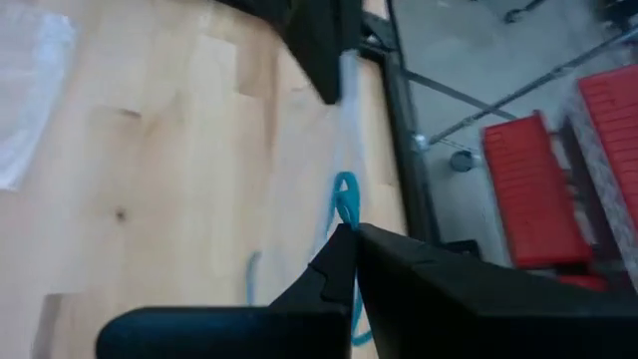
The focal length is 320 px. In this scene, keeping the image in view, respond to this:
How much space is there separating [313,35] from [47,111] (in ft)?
0.844

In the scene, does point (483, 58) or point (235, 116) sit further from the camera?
point (483, 58)

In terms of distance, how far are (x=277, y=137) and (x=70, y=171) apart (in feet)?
0.631

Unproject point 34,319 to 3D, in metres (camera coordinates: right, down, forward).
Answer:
(-0.192, 0.092, 0.214)

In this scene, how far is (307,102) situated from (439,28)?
2.270 metres

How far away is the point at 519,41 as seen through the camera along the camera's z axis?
304.4 cm

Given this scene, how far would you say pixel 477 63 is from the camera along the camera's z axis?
2.400 metres

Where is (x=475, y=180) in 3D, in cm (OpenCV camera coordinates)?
(88.5, -0.7, 184.5)

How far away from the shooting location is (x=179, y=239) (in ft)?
0.909

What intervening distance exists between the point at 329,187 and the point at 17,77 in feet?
0.971

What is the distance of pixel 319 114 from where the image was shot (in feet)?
1.351

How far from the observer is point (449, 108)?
197.2 cm

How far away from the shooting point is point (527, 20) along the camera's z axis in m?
3.337

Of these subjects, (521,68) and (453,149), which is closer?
(453,149)

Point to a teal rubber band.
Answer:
(345, 194)

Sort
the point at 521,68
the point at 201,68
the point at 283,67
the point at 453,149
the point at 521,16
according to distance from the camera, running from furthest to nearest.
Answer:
1. the point at 521,16
2. the point at 521,68
3. the point at 453,149
4. the point at 283,67
5. the point at 201,68

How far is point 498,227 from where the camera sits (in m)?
1.146

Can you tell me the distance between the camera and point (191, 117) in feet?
1.050
